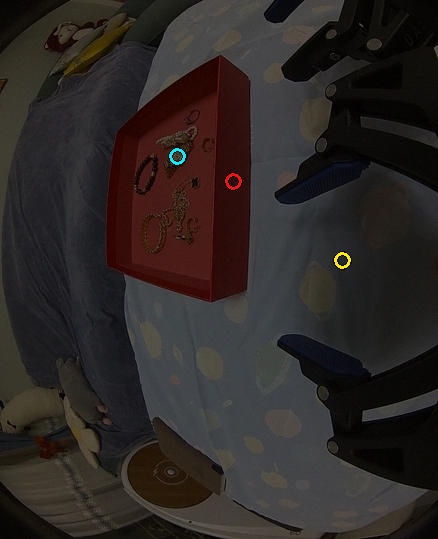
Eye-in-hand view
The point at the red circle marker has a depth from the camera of 0.160 meters.
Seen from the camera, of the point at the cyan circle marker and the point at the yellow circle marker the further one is the point at the cyan circle marker.
